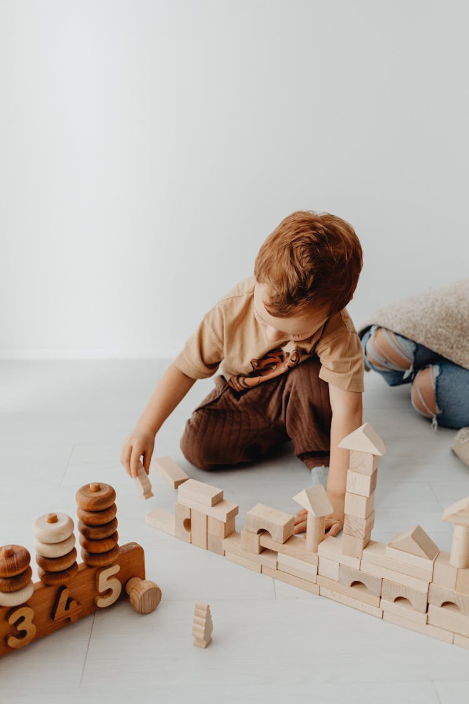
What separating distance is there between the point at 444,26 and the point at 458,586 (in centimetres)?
119

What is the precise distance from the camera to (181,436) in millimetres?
1213

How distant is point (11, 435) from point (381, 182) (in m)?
0.95

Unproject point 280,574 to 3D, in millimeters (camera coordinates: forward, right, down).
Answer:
(825, 56, 270)

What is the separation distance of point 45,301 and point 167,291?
0.93 ft

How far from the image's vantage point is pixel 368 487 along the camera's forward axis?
71 cm

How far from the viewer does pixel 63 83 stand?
4.67 feet

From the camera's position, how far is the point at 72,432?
47.8 inches

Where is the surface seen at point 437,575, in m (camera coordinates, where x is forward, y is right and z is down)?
(0.72, 0.21, 0.24)

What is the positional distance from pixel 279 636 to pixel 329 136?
3.57ft

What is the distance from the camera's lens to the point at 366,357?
1.31 meters

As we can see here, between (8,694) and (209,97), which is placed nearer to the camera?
(8,694)

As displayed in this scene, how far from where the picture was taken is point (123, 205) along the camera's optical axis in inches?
59.5

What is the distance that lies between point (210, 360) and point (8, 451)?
40 cm

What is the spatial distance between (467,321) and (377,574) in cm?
61

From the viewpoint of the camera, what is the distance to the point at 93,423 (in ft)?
4.10

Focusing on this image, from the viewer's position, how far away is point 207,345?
3.29 ft

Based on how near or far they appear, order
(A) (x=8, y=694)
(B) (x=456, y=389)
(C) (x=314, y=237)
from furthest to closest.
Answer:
(B) (x=456, y=389), (C) (x=314, y=237), (A) (x=8, y=694)

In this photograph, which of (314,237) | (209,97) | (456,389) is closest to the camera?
(314,237)

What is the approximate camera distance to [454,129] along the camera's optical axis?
1.50 meters

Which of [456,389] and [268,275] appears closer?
[268,275]

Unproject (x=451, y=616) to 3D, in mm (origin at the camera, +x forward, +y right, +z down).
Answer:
(724, 231, 282)
